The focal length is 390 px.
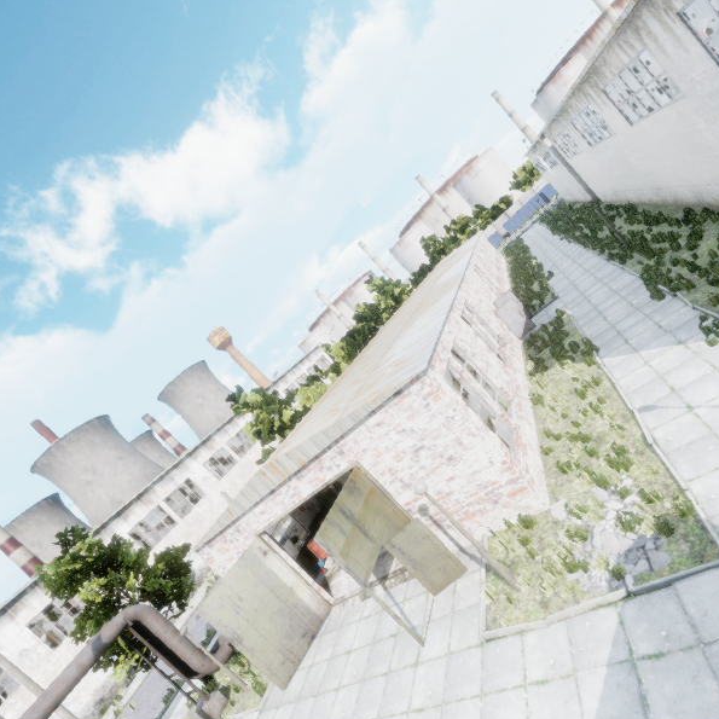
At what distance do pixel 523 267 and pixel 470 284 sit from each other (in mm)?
16770

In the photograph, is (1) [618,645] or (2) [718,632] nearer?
(2) [718,632]

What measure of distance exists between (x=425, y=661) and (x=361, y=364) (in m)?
10.9

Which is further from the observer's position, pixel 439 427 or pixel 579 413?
pixel 579 413

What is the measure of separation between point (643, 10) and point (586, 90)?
839 cm

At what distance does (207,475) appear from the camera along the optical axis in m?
41.5

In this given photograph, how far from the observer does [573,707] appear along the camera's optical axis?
6.14m

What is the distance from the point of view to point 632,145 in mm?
18762

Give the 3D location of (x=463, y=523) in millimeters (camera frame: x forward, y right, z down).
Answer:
(11013, 2991, 4738)

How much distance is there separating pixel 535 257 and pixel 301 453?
3298cm

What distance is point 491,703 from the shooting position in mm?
7174

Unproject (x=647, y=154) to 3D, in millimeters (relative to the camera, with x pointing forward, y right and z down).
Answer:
(18076, 13452, -9582)

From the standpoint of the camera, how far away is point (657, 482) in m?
8.19

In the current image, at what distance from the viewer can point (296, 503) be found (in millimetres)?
12788

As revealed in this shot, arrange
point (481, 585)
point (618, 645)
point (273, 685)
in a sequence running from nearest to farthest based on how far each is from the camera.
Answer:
1. point (618, 645)
2. point (481, 585)
3. point (273, 685)

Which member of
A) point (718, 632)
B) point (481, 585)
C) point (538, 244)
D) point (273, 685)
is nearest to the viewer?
point (718, 632)

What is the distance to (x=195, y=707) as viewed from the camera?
15007mm

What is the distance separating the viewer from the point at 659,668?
571 centimetres

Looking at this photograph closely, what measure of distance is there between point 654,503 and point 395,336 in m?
11.5

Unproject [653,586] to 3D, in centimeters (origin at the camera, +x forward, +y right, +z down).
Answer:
(656, 507, 393)

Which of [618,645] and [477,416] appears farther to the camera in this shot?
[477,416]

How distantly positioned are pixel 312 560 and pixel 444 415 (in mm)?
12833

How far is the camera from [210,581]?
31660mm
